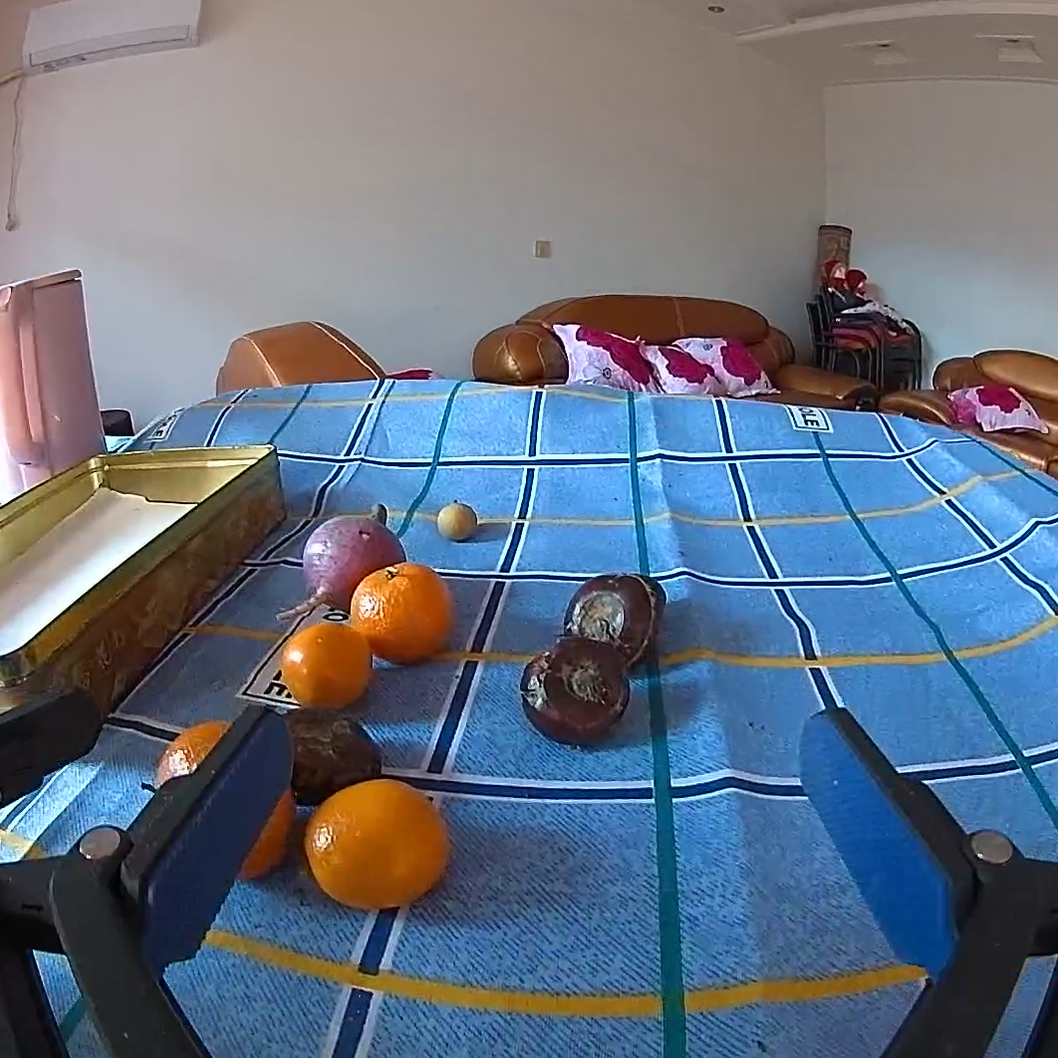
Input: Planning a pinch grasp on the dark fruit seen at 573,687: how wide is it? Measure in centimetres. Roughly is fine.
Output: 4 cm
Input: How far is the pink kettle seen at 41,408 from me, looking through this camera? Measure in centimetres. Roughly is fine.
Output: 42 cm
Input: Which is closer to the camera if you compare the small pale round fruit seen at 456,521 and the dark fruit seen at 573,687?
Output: The dark fruit
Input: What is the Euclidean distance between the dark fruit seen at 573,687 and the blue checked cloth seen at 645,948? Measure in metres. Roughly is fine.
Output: 0.10 m
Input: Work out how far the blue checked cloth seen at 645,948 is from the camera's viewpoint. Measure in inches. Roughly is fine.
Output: 5 in
